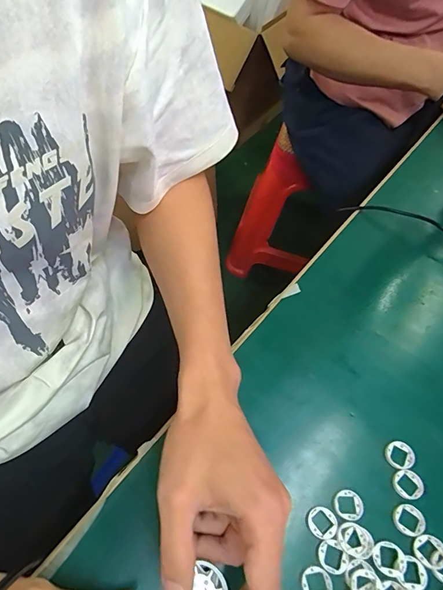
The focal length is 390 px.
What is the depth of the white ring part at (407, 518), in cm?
30.2
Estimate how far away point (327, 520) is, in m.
0.299
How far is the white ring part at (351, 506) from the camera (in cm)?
30.8
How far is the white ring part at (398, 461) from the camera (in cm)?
32.6
